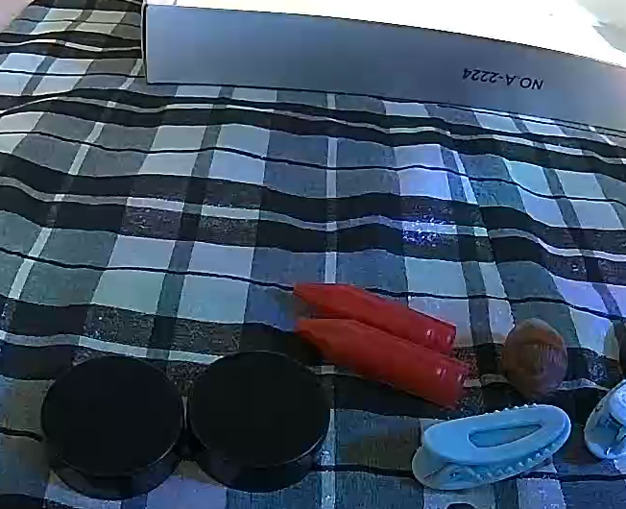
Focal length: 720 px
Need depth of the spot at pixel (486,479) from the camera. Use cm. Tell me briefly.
I'd say 15.9 centimetres.
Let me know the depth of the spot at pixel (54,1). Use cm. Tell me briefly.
The depth is 35.6 centimetres.
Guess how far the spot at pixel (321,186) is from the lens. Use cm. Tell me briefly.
The camera is 24.6 centimetres from the spot at pixel (321,186).
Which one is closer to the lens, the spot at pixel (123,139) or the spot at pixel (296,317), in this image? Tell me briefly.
I'd say the spot at pixel (296,317).
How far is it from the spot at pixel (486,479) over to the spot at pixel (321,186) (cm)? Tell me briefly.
Around 12.1 centimetres, point to point.
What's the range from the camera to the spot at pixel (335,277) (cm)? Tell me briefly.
Approximately 21.6 centimetres.
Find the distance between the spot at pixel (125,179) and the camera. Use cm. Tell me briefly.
23.7 centimetres from the camera.
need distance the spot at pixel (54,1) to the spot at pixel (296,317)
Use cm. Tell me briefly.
25.9 centimetres or so.
